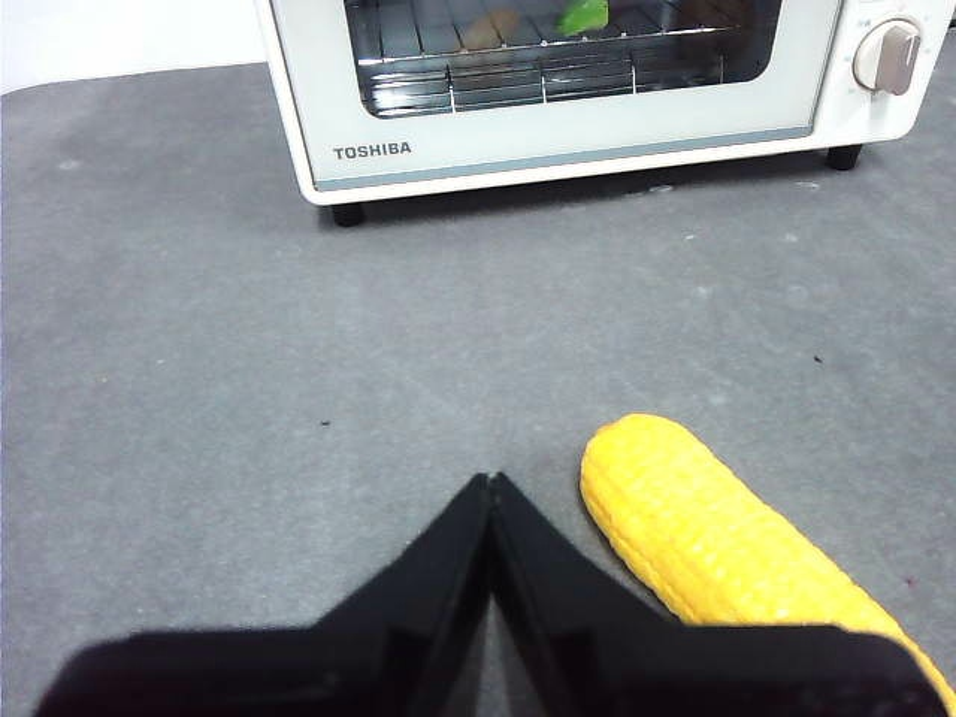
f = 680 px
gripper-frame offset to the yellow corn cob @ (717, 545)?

2.4 inches right / 1.7 inches down / 2.1 inches forward

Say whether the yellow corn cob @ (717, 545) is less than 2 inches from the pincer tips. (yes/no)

no

